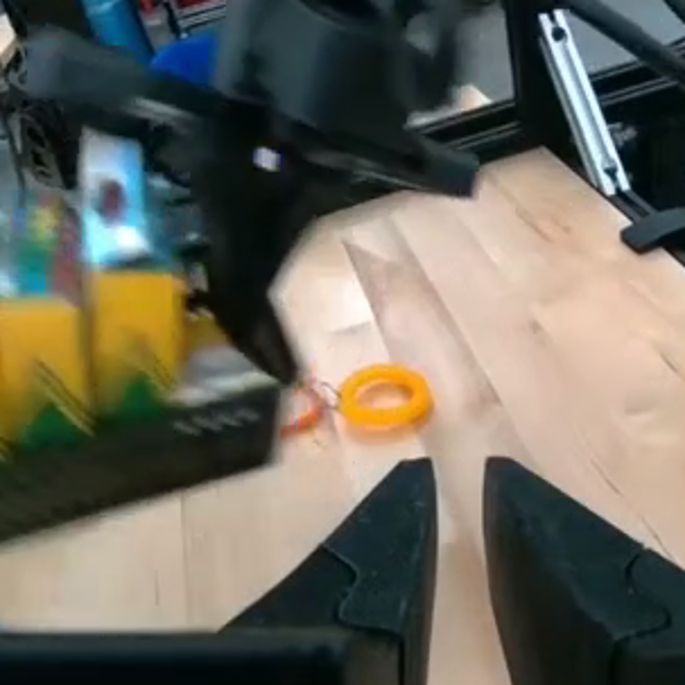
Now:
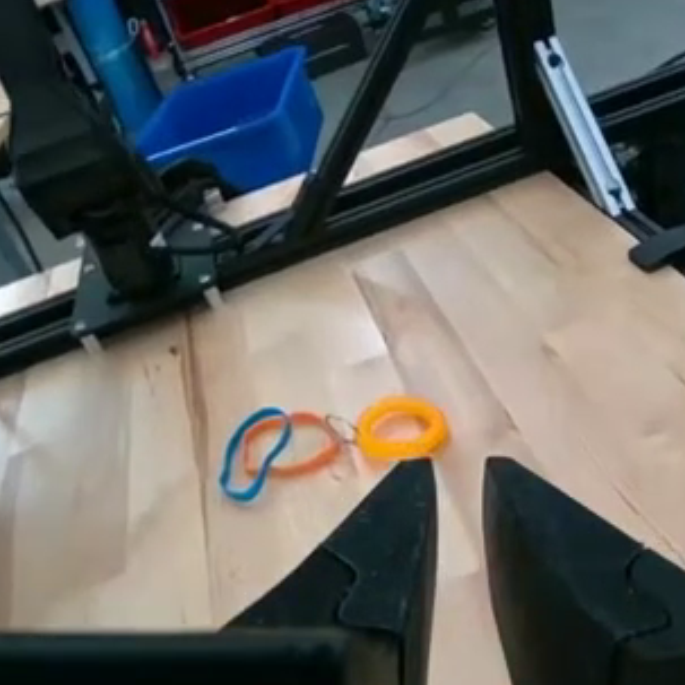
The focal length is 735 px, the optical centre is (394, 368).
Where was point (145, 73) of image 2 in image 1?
[138, 27]
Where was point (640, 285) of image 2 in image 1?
[631, 266]
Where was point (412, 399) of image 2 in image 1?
[397, 367]
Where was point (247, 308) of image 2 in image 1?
hidden
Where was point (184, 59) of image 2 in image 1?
[178, 16]
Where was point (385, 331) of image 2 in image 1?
[372, 298]
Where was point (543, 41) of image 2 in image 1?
[548, 14]
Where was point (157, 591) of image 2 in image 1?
[130, 547]
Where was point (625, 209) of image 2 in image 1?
[619, 189]
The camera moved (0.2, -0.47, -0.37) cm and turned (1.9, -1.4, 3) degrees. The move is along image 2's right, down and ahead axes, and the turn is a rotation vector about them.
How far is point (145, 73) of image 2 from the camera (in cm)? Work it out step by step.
Match in image 1: (138, 27)
Lens distortion: small
With the camera's turn undone = (138, 27) rotated by (-1.9, 1.4, -3) degrees = (145, 72)
Disparity in y = 72 - 73 = -1 px, too small to triangulate
Depth by eye: about 345.8 cm
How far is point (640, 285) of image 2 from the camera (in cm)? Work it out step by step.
Match in image 1: (631, 266)
Lens distortion: small
With the camera's turn undone = (631, 266) rotated by (-1.9, 1.4, -3) degrees = (645, 277)
Disparity in y = 277 - 285 = -8 px, too small to triangulate
Depth by eye: about 48.0 cm
